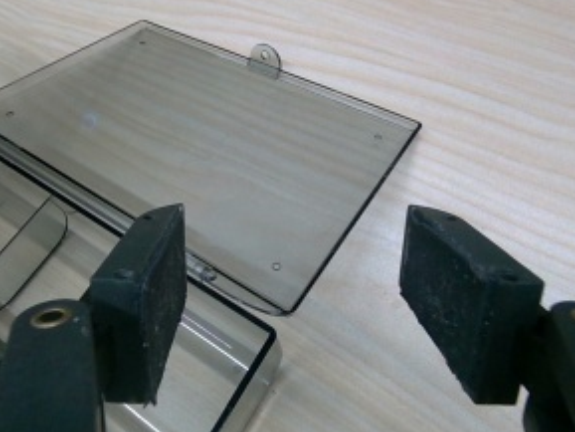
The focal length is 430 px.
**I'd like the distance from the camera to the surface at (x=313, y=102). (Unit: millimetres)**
227 mm

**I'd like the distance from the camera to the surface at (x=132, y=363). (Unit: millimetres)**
69 mm

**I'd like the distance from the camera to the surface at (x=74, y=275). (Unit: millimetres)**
192 mm

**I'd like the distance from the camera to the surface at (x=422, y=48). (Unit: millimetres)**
237 mm

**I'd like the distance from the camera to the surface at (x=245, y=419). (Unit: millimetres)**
157 mm

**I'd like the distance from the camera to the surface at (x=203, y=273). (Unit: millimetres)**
142 mm

